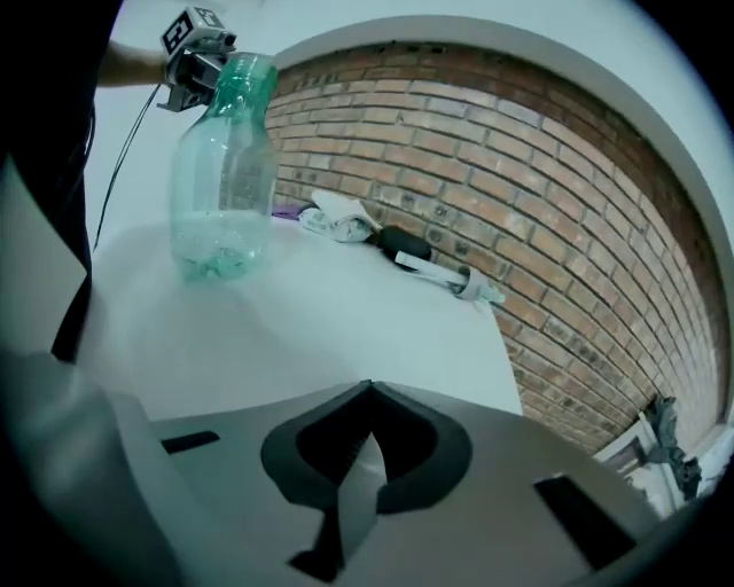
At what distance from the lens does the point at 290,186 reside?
592mm

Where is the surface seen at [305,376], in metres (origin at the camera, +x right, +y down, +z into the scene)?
(-0.048, 0.058, 0.117)

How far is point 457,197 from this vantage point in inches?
14.76

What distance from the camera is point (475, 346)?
8.38 inches

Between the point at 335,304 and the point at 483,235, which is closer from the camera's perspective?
the point at 335,304

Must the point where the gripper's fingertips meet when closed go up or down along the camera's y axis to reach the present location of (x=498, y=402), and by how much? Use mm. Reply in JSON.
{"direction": "down", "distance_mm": 57}

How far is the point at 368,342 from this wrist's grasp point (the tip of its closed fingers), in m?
0.061

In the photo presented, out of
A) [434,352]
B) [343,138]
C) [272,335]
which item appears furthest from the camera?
[343,138]

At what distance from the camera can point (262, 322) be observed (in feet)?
0.469

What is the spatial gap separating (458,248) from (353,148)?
443mm

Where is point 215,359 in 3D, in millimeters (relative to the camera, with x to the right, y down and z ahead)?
(-115, 45, 98)

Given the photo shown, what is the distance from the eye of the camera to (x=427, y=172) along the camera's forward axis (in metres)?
0.384

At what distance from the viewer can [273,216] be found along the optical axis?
0.500 meters

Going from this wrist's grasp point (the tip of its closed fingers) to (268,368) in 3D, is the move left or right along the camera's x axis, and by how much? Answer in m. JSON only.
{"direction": "left", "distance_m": 0.068}

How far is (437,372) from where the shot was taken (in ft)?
0.516

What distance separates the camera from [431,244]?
0.445 meters

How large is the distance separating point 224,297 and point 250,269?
2.66 inches

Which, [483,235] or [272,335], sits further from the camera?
[483,235]

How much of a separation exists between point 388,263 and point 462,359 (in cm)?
26.6

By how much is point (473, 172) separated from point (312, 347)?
50.6 centimetres

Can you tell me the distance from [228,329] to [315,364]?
0.083 m

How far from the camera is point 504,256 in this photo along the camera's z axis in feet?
1.203

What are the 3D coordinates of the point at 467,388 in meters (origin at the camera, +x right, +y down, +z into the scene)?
(0.097, 0.091, 0.148)

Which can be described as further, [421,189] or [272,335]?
[421,189]

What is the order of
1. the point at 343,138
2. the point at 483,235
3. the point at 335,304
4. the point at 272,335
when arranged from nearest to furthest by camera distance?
the point at 272,335
the point at 335,304
the point at 483,235
the point at 343,138

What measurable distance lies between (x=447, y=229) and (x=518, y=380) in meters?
0.531

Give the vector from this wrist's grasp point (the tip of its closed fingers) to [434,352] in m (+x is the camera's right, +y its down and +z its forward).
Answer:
(0.077, 0.008, 0.074)
